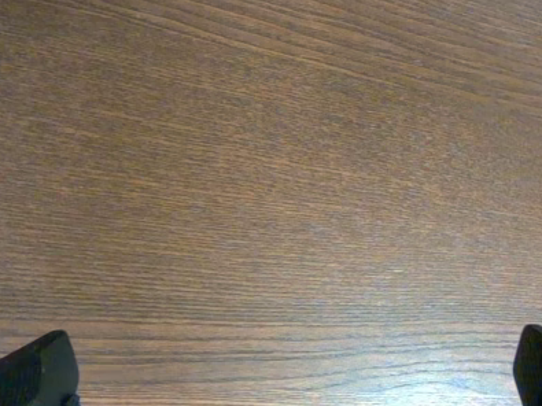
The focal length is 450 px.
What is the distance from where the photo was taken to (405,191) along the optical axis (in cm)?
24.6

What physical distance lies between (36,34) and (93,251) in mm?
102

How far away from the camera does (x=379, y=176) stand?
0.795 feet

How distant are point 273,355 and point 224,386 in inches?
1.13

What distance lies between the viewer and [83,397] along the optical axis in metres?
0.214

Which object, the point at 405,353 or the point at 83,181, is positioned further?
the point at 405,353

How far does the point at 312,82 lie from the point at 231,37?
47 millimetres

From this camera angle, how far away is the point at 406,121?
0.245 meters

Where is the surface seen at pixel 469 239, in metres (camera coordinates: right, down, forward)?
(0.117, 0.021, 0.255)

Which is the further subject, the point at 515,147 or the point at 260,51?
the point at 515,147

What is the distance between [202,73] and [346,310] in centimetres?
14.5

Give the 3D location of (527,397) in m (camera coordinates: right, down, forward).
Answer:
(0.053, 0.040, 0.089)

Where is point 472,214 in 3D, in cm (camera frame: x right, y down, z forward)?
(11.9, 0.7, 25.5)

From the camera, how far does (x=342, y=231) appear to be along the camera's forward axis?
0.783 feet

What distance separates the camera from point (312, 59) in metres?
0.233

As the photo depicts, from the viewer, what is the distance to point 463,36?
0.825 ft

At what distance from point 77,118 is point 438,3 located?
20.4cm

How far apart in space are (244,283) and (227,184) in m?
0.051

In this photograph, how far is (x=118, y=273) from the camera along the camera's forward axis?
0.216 metres

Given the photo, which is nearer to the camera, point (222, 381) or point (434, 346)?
point (222, 381)

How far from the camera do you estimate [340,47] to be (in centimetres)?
23.6
